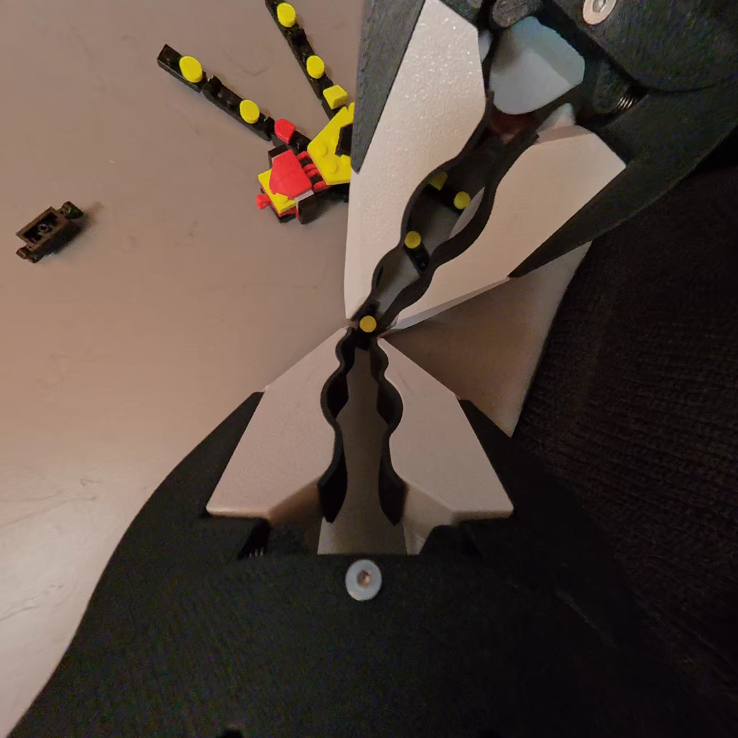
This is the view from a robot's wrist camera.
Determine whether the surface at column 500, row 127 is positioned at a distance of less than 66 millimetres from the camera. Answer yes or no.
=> no
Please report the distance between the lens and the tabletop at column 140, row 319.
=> It's 132 millimetres away.
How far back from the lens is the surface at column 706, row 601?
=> Depth: 125 millimetres.
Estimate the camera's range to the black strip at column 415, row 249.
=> Looks like 158 millimetres.
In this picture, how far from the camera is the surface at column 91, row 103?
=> Approximately 127 millimetres.
